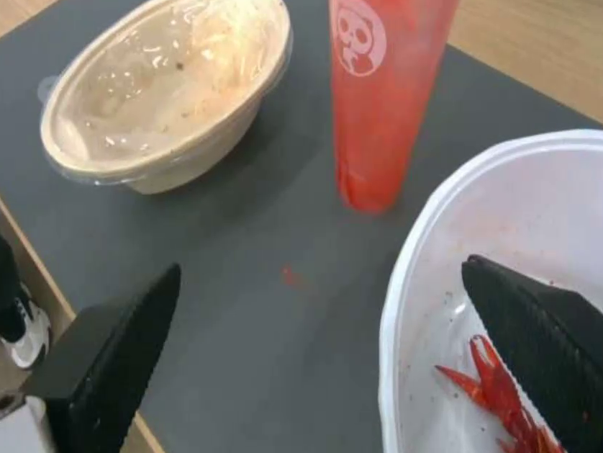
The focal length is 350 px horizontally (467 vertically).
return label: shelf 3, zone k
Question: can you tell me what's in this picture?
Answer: a gripper is over a dark grey mat with a lidded takeout bowl, a red cup and a white tub with a red crayfish in it.

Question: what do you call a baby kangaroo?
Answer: a joey

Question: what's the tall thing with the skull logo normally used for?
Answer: it's used for holding a drink.

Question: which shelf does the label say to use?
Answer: the label says shelf 3.

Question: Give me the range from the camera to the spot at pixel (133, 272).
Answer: The range from the camera to the spot at pixel (133, 272) is 280 mm.

